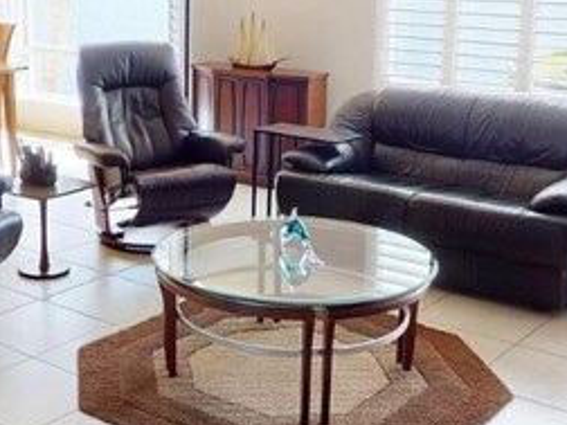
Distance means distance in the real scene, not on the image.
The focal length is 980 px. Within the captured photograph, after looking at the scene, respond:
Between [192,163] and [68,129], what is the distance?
2745 mm

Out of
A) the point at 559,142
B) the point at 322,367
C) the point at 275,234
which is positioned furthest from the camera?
the point at 559,142

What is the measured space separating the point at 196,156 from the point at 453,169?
4.42 ft

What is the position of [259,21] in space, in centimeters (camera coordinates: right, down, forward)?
(-16, -128, 651)

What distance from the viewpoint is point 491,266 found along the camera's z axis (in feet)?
14.7

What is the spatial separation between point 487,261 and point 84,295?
1.80 metres

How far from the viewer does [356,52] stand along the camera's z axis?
620 centimetres

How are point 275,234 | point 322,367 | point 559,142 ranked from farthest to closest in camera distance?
point 559,142, point 275,234, point 322,367

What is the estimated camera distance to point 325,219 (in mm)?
4602

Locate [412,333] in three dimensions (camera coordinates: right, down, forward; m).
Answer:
(0.47, 0.44, 3.72)

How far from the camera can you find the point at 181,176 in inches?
191

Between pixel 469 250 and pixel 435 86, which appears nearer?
pixel 469 250

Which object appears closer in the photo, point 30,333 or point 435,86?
point 30,333

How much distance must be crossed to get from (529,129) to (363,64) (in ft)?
4.87

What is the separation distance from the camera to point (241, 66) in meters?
6.29

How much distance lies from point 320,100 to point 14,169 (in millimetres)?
2095

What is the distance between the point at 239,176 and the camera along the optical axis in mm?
6566

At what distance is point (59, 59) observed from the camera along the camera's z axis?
795cm

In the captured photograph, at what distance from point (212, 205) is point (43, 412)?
6.22ft

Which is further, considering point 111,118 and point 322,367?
point 111,118

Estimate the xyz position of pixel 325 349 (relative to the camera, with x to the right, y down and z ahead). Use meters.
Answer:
(0.13, 0.45, 3.27)

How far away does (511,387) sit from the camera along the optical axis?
3706 mm

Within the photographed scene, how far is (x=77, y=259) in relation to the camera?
4892mm
